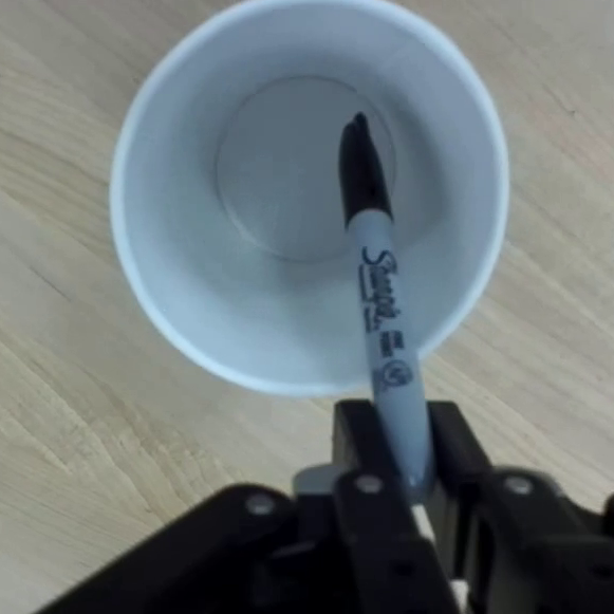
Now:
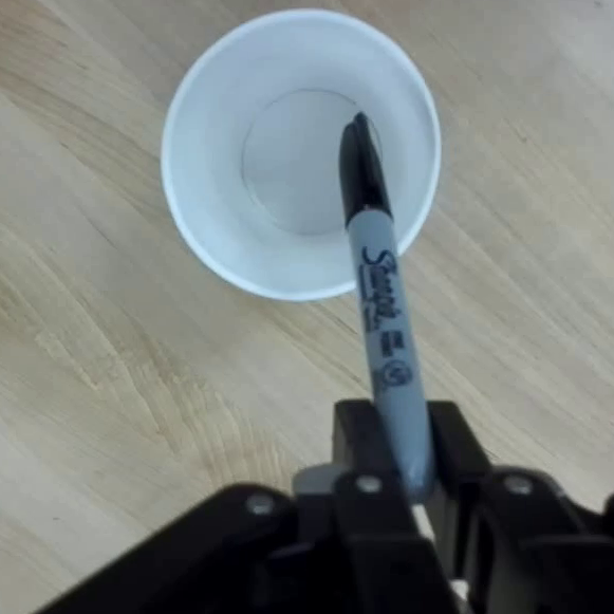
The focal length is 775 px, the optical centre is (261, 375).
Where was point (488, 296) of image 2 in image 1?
[537, 311]
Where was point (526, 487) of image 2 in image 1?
on the gripper
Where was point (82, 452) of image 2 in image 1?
[60, 542]
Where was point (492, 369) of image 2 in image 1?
[548, 397]
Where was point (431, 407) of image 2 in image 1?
on the gripper
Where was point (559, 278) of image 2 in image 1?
out of view
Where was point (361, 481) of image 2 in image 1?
on the gripper
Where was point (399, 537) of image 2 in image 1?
on the gripper
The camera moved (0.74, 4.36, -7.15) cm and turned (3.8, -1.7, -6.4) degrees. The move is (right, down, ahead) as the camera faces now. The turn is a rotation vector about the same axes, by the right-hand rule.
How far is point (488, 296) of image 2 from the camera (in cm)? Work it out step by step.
Match in image 1: (537, 311)
Lens distortion: small
Corrected for the turn = (537, 311) rotated by (-3.8, 1.7, 6.4) degrees = (565, 395)
Disparity in y = 395 - 296 = 99 px
Pixels from centre = 395 - 375 = 20 px
Depth = (focal length * move down - pixels from centre * move ahead) / disparity = (775 * 4.36 - 20 * (-7.15)) / 99 = (3379 - (-143)) / 99 = 3522 / 99 = 35.6 cm
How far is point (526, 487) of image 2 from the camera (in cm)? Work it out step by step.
Match in image 1: it moves with the camera, so can't triangulate
Depth ≈ 12.6 cm
